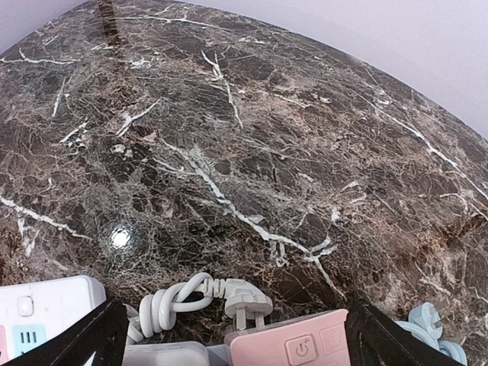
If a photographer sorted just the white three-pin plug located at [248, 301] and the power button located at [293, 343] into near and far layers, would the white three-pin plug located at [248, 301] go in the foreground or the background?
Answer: the background
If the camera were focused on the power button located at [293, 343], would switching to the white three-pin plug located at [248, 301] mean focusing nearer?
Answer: no
